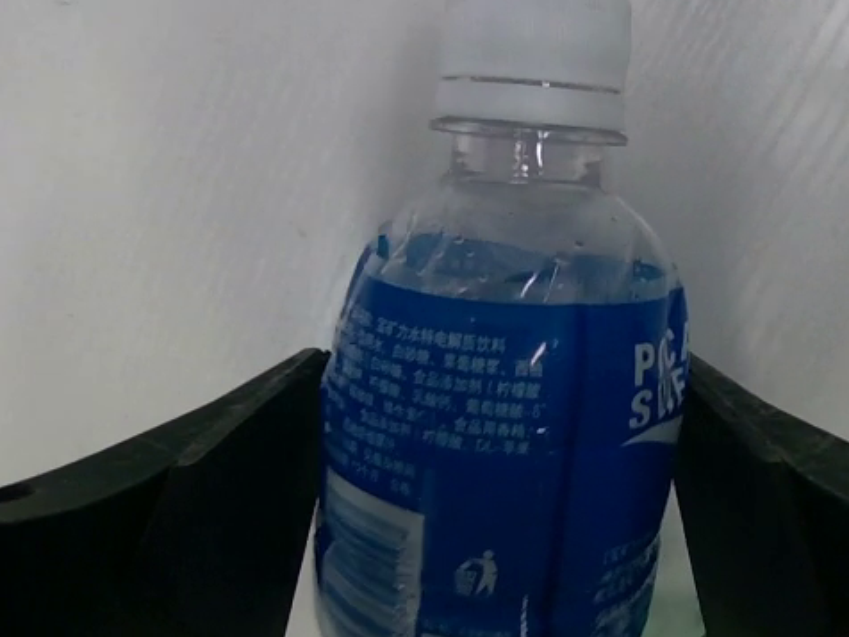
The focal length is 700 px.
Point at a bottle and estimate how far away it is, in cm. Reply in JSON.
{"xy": [507, 372], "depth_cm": 9.9}
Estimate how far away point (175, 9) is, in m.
0.144
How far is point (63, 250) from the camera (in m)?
0.160
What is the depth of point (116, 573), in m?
0.071
